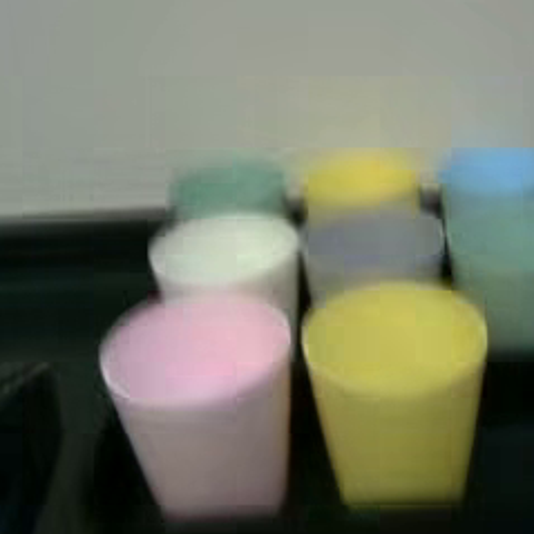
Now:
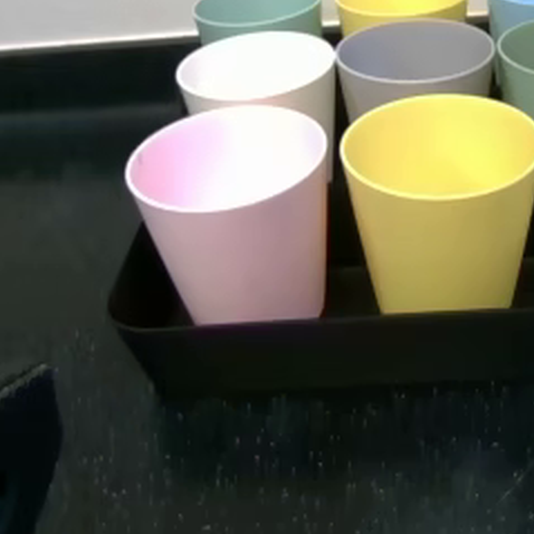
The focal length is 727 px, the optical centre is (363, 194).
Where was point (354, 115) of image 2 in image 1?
[315, 298]
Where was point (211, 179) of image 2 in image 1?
[179, 372]
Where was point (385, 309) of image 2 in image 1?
[344, 495]
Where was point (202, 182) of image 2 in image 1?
[171, 374]
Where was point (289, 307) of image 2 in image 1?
[252, 496]
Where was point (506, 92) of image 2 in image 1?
[455, 278]
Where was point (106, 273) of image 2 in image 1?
[73, 453]
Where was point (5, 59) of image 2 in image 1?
out of view
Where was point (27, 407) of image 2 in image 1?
on the gripper
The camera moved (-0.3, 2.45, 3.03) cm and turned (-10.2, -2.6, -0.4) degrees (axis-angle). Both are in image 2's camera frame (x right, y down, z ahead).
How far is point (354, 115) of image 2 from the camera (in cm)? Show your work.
In image 1: (315, 298)
Lens distortion: small
Without the rotation = (315, 298) rotated by (10.2, 2.6, 0.4) degrees = (348, 168)
Disparity in y = 168 - 115 = 53 px
Pixels from centre = 168 - 194 = -26 px
Depth = (focal length × move down - pixels from centre × move ahead) / disparity = (727 × 2.45 - (-26) × 3.03) / 53 = (1781.15 - (-78.78)) / 53 = 1859.93 / 53 = 35.1 cm
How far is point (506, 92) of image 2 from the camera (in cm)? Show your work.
In image 1: (455, 278)
Lens distortion: small
Without the rotation = (455, 278) rotated by (10.2, 2.6, 0.4) degrees = (488, 149)
Disparity in y = 149 - 92 = 57 px
Pixels from centre = 149 - 194 = -45 px
Depth = (focal length × move down - pixels from centre × move ahead) / disparity = (727 × 2.45 - (-45) × 3.03) / 57 = (1781.15 - (-136.35)) / 57 = 1917.5 / 57 = 33.6 cm
